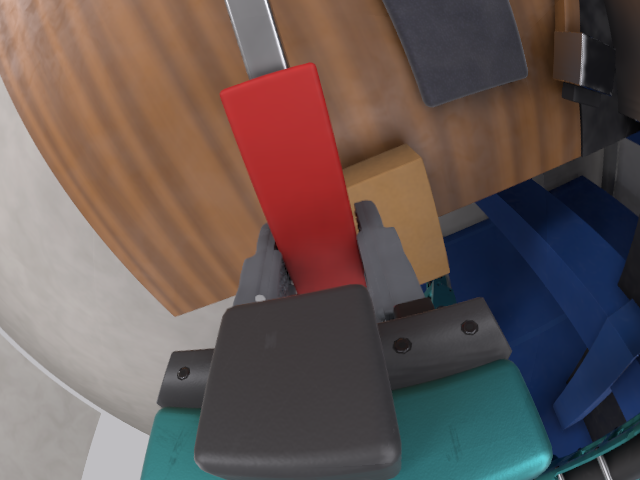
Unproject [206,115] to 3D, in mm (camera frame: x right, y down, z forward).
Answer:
(-118, -129, 265)

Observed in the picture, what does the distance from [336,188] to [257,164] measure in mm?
32

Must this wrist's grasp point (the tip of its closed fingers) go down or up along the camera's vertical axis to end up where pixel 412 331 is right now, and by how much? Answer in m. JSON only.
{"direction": "down", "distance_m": 0.027}

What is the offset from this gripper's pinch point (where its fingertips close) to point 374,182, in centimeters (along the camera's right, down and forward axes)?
(5.0, -5.0, 10.5)

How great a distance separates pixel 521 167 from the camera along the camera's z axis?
0.999ft

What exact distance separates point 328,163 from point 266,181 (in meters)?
0.03

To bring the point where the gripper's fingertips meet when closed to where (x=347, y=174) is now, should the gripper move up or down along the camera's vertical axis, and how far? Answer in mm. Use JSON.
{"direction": "up", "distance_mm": 63}

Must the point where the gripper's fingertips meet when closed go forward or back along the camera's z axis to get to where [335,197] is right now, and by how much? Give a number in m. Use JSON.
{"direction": "back", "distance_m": 0.044}

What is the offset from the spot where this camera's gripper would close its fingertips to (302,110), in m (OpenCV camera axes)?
(-0.007, -0.041, -0.064)

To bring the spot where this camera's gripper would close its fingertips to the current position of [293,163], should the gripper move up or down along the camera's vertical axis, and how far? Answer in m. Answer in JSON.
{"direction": "up", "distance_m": 0.025}

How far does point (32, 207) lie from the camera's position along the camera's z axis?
1201mm

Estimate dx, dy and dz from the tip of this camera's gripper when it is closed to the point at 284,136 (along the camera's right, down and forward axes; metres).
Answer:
(-0.014, -0.033, -0.059)

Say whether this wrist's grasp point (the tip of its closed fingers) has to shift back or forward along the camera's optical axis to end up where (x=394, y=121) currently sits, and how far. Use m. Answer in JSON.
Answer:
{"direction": "forward", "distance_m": 0.119}

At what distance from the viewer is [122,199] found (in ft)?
1.02

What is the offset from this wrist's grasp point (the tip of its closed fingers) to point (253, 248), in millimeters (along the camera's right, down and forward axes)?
(-86, 15, 205)

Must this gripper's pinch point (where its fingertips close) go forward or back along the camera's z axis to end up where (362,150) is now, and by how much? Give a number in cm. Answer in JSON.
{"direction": "forward", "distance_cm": 13.7}

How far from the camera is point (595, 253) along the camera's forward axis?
1.411ft

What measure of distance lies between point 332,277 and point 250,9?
12.2 centimetres

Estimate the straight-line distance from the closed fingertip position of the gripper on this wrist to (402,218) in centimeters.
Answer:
15.4

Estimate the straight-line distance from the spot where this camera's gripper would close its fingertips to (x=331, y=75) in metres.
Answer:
0.18
